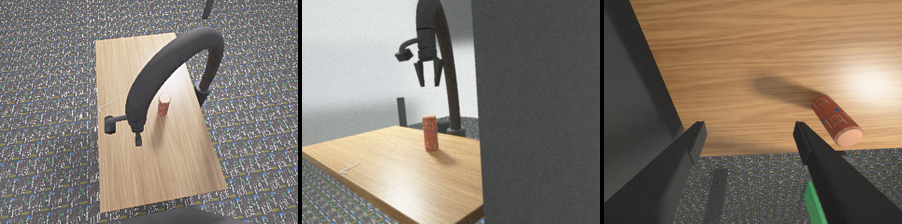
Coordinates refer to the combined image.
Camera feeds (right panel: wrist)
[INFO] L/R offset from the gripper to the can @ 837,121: right by 17.1 centimeters
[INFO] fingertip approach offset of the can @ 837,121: 14.0 centimeters
